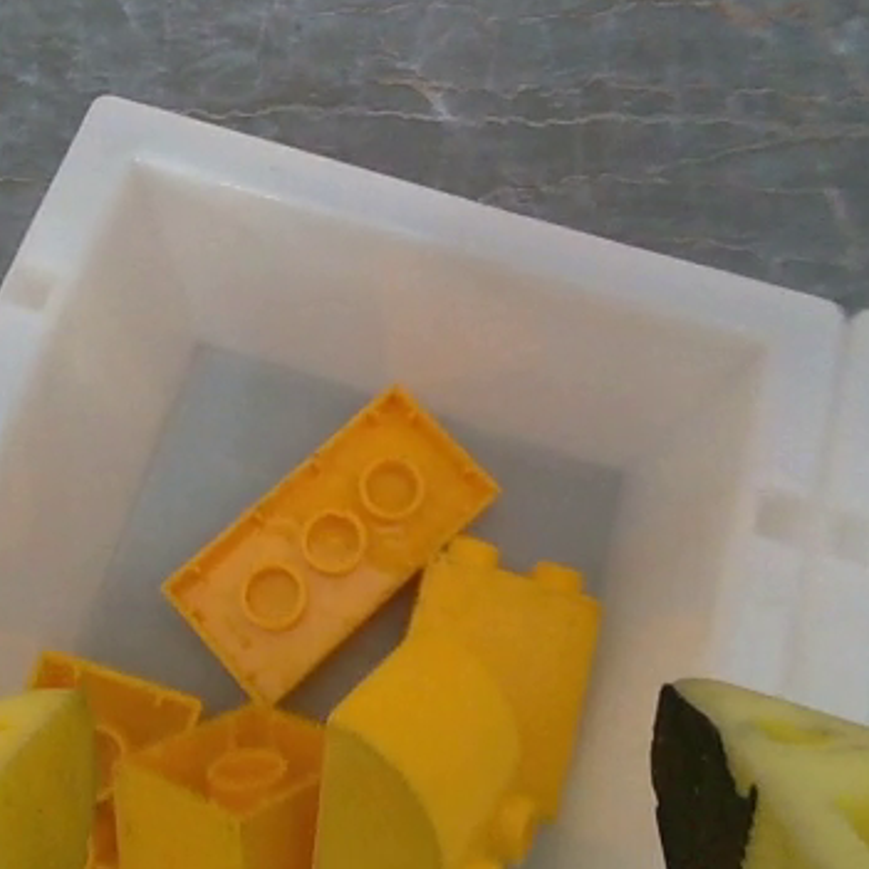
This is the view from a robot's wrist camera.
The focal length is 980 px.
Starting at the camera, which would the arm touch after the longer straight move, the yellow-orange lego at (427, 813) or the glossy yellow-orange plastic brick at (355, 521)? the glossy yellow-orange plastic brick
If this photo were flipped upside down, would the glossy yellow-orange plastic brick at (355, 521) appear above the yellow-orange lego at (427, 813)? no
